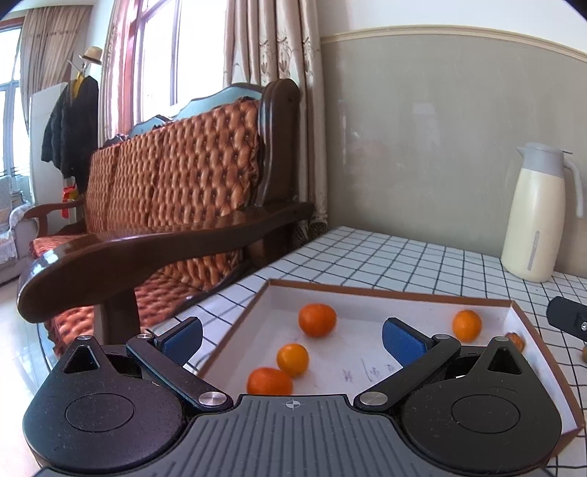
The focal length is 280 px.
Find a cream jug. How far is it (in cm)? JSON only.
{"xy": [524, 264], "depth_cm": 40.0}
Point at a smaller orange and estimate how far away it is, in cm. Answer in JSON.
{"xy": [292, 356], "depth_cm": 24.8}
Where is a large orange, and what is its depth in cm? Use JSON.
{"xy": [316, 318], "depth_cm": 29.1}
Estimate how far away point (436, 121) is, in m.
0.547
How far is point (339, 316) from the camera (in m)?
0.337
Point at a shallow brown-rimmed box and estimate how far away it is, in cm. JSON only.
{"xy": [251, 343], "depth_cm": 28.6}
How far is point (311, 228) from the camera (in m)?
0.792
